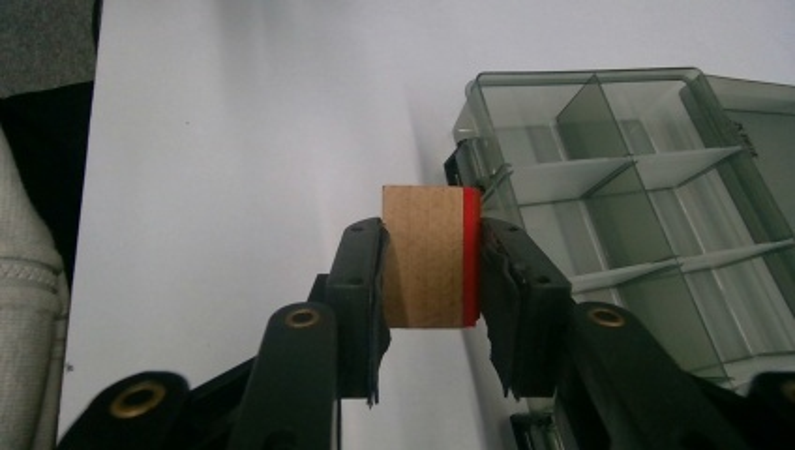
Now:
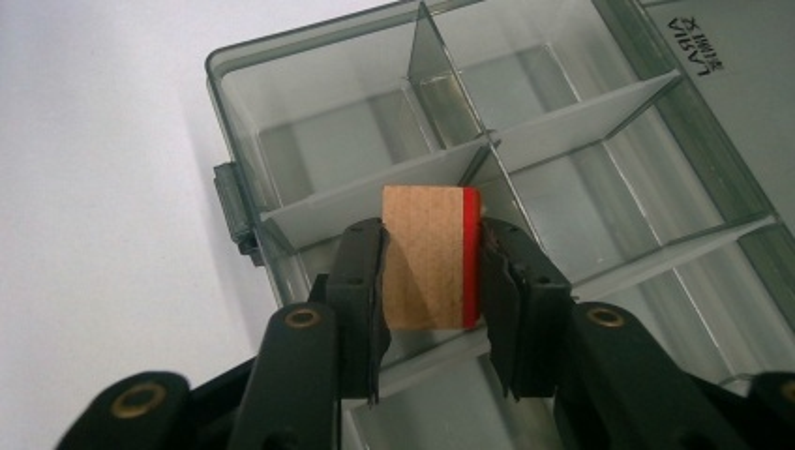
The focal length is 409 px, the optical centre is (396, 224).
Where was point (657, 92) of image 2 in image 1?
[722, 158]
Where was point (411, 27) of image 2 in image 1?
[579, 87]
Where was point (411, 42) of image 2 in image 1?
[571, 97]
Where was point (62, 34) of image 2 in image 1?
[331, 41]
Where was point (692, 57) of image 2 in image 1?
[739, 147]
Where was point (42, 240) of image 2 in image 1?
[310, 166]
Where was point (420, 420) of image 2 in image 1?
hidden
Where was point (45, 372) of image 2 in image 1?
[307, 249]
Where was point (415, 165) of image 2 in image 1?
[589, 164]
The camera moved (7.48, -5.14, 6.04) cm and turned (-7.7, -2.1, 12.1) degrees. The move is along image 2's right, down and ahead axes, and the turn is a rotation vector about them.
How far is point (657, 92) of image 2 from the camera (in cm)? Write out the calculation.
In image 1: (722, 158)
Lens distortion: small
Without the rotation = (722, 158) rotated by (7.7, 2.1, -12.1) degrees = (733, 23)
Parallax in x = 733 − 657 = 76 px
Pixels from centre = 733 − 396 = 337 px
Depth = (focal length × move right − pixels from centre × move ahead) ÷ parallax = (409 × 7.48 − 337 × 6.04) ÷ 76 = (3059.32 − 2035.48) ÷ 76 = 1023.84 ÷ 76 = 13.5 cm
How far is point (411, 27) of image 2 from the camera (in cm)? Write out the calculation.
In image 1: (579, 87)
Lens distortion: small
Without the rotation = (579, 87) rotated by (7.7, 2.1, -12.1) degrees = (568, -21)
Parallax in x = 568 − 411 = 157 px
Pixels from centre = 568 − 396 = 172 px
Depth = (focal length × move right − pixels from centre × move ahead) ÷ parallax = (409 × 7.48 − 172 × 6.04) ÷ 157 = (3059.32 − 1038.88) ÷ 157 = 2020.44 ÷ 157 = 12.9 cm
